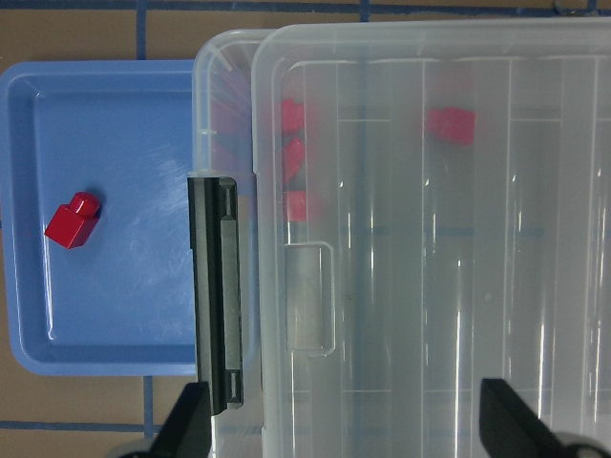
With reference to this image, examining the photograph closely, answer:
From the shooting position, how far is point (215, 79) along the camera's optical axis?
0.321 m

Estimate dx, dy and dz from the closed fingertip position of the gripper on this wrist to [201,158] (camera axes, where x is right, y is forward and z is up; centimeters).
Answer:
(-8.8, 15.7, 10.9)

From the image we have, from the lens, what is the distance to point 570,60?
305 mm

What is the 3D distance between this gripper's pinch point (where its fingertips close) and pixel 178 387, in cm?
40.2

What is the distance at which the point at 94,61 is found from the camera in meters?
0.452

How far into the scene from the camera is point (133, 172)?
1.588ft

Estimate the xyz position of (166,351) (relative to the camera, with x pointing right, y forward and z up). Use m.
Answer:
(-0.159, 0.498, -0.136)

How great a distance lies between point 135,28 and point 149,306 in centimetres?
30.3

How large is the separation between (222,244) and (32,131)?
306mm

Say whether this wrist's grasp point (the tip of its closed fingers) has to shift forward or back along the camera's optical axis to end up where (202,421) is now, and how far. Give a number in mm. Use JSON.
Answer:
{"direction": "back", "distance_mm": 23}

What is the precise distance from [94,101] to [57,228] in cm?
14.1

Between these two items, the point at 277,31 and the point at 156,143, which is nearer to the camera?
the point at 277,31

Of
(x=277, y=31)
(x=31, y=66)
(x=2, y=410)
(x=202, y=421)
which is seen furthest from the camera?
(x=2, y=410)

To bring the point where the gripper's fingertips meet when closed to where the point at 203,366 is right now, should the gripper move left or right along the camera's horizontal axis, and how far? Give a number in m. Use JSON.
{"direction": "left", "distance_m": 0.088}

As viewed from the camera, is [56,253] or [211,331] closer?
[211,331]

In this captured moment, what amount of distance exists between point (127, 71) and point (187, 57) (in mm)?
64

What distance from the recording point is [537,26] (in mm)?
281

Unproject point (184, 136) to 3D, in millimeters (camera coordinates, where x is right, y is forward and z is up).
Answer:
(-134, 481, 102)

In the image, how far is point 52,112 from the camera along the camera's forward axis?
477 millimetres

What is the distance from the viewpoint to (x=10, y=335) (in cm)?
47.5

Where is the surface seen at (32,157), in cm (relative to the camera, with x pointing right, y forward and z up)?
(-29.8, 47.8, 7.9)

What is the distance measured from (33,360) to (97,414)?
0.314 ft

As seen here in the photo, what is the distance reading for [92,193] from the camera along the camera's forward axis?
0.486 meters

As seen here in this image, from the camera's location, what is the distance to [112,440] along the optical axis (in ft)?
1.686

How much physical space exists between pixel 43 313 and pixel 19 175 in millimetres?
155

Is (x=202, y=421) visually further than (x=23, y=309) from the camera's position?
No

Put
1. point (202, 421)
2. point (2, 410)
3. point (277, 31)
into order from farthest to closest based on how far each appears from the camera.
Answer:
1. point (2, 410)
2. point (277, 31)
3. point (202, 421)
